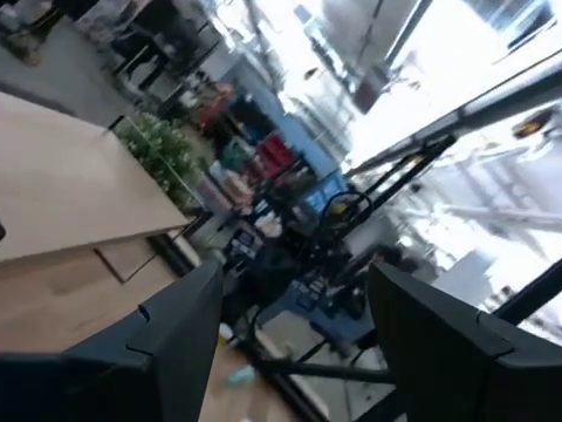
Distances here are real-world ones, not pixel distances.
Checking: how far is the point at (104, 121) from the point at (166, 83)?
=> 169 centimeters.
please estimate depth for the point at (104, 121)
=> 413 centimeters.
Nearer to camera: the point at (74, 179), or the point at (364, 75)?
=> The point at (74, 179).
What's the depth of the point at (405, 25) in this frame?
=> 325 centimeters.
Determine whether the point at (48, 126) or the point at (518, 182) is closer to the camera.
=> The point at (48, 126).
